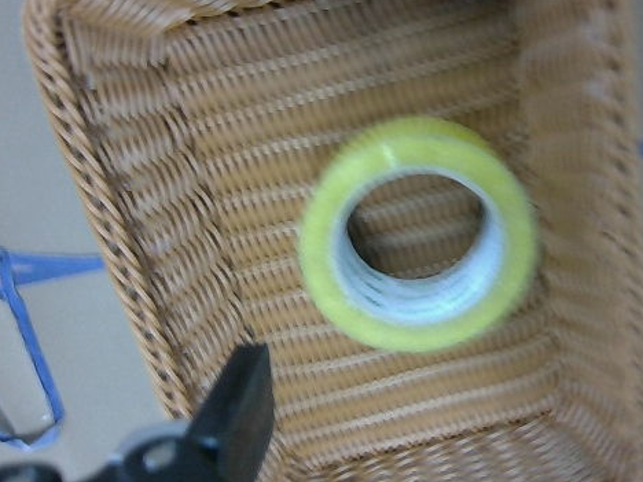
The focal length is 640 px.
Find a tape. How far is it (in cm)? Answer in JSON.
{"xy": [392, 313], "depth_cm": 31.7}
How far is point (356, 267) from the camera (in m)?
0.330
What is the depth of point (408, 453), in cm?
38.8
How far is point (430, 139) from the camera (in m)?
0.284
